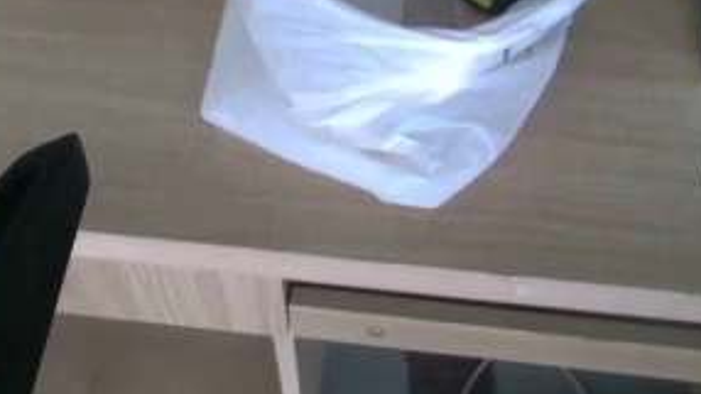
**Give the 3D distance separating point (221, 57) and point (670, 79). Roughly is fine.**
It's about 10 in.

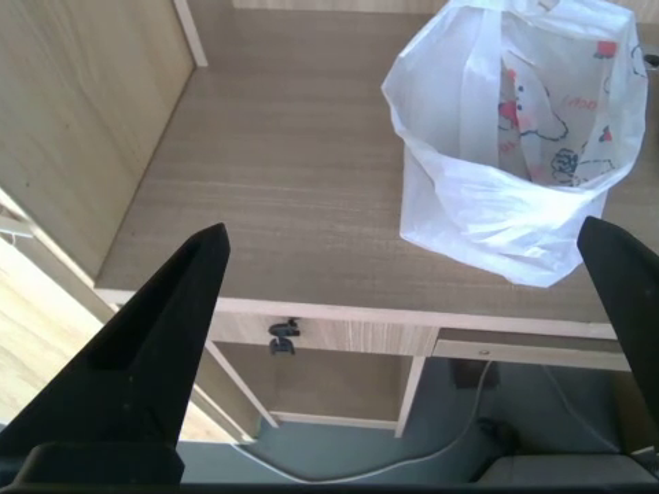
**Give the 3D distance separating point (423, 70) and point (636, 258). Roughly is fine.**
It's about 17 in.

